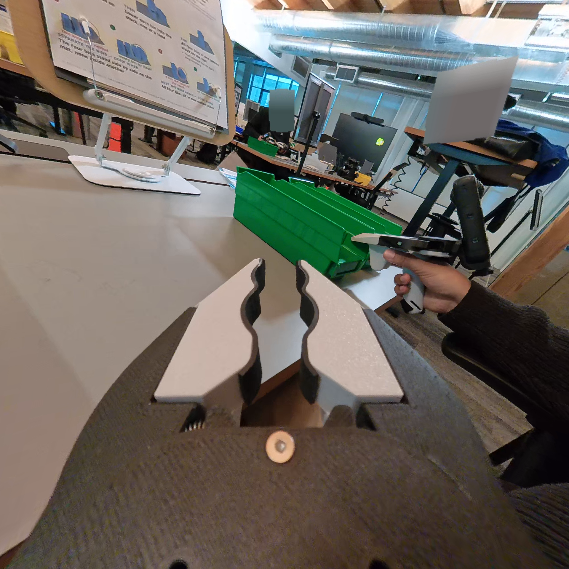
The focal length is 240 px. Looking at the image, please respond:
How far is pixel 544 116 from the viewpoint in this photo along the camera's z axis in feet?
14.053

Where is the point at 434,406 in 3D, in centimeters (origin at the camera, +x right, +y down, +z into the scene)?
(3.9, 3.2, 6.2)

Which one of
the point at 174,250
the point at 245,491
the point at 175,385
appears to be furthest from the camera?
the point at 174,250

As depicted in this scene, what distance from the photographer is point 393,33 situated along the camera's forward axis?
13.301 ft

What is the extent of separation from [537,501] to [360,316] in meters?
0.220

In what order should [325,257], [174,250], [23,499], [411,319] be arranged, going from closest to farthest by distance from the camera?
[23,499] → [174,250] → [325,257] → [411,319]

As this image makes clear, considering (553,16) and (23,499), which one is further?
(553,16)

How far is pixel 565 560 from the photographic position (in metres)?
0.145

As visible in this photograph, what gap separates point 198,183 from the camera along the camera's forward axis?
655 mm

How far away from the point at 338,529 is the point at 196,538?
0.023m

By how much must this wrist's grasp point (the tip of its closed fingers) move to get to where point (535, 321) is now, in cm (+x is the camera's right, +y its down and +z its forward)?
(31.8, 6.1, 15.0)

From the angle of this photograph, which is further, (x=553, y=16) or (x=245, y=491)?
(x=553, y=16)

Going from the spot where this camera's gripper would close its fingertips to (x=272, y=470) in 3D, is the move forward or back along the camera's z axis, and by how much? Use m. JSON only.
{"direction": "back", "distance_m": 0.106}

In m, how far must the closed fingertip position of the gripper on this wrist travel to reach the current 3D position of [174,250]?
0.245

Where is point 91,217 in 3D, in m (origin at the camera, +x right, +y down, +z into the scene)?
(-0.272, -0.093, 0.335)

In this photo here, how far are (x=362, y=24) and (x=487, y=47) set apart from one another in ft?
7.010

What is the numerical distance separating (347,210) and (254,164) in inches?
101.25

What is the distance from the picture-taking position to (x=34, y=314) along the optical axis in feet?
0.629

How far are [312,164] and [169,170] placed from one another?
3078 millimetres

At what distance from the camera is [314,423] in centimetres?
22.3

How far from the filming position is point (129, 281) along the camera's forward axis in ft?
0.844

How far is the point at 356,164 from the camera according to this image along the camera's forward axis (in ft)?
12.206

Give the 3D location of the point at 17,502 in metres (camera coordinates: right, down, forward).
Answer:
(-0.126, 0.103, 0.113)

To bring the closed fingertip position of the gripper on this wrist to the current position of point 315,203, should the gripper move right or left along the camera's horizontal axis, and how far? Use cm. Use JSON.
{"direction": "right", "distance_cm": 6.5}

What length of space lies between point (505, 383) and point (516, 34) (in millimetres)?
5219

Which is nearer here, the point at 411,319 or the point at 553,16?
the point at 411,319

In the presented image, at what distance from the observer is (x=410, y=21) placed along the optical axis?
3784mm
